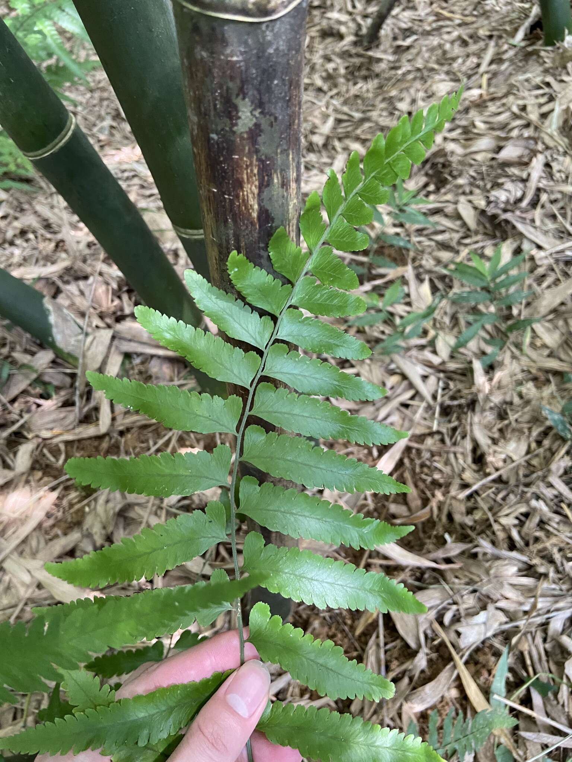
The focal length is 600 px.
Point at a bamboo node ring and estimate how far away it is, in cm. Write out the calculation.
Location: (53, 143)
Endpoints: (30, 161), (75, 124)
Span in pixels = sqrt((75 - 30)**2 + (161 - 124)**2) = 58 px
Physical span ~ 6.2 cm
Distance = focal length * physical span / span in pixels = 600 * 6.2 / 58 = 64.1 cm
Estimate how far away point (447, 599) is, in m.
0.83
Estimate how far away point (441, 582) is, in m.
0.85
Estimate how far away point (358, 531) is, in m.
0.50
